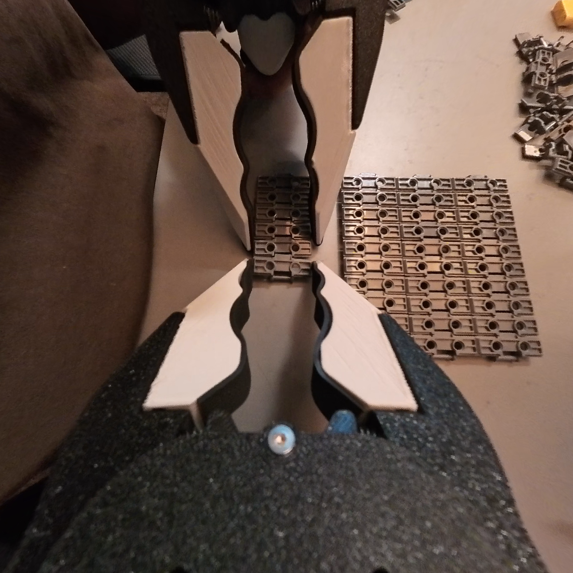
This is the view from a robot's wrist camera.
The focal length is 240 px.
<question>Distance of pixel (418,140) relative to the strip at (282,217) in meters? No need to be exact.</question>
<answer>0.12</answer>
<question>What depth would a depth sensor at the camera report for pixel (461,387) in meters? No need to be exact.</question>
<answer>0.14</answer>
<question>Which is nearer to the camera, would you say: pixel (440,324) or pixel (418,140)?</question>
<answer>pixel (440,324)</answer>
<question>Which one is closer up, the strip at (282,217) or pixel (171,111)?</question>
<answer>strip at (282,217)</answer>
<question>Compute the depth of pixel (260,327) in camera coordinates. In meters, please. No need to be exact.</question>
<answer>0.15</answer>
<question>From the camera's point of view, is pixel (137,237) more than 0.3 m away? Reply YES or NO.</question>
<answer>NO</answer>
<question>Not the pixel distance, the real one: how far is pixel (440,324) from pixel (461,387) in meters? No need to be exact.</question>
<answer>0.04</answer>
